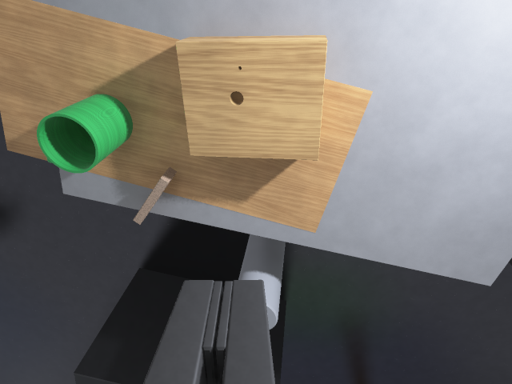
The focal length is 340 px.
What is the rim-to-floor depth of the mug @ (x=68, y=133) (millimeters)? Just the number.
90
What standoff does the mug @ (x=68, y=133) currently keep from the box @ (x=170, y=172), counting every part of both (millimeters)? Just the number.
71
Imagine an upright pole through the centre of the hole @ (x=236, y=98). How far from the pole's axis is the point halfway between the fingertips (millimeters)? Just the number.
67
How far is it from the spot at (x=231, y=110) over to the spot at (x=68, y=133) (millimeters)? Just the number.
236
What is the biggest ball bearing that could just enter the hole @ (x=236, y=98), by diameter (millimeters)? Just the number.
16
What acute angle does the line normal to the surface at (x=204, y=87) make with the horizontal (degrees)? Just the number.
90
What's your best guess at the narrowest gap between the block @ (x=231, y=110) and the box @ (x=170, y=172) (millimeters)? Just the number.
68
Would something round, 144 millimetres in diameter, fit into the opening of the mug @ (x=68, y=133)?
Nope
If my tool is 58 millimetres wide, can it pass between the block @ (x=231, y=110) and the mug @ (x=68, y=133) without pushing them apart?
Yep
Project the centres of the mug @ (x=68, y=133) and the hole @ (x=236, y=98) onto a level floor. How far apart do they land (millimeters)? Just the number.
210
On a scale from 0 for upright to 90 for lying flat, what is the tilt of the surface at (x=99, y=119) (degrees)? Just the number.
0
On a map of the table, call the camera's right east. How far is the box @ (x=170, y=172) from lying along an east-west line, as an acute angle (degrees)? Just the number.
54
